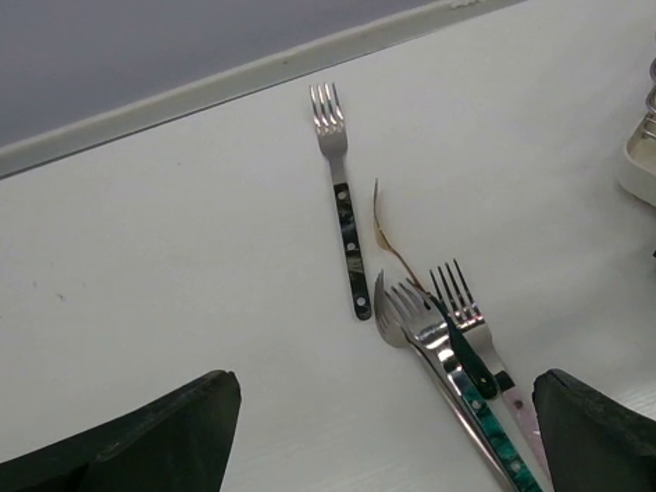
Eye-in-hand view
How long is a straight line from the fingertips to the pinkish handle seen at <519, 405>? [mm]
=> Approximately 233 mm.
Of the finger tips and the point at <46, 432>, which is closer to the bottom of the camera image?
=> The point at <46, 432> is nearer the bottom of the camera image than the finger tips.
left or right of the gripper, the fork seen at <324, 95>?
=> Hmm, left.
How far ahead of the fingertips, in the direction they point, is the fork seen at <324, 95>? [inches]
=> The fork seen at <324, 95> is 14.8 in ahead.
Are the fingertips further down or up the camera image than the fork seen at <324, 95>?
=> The fingertips are further down in the camera image.
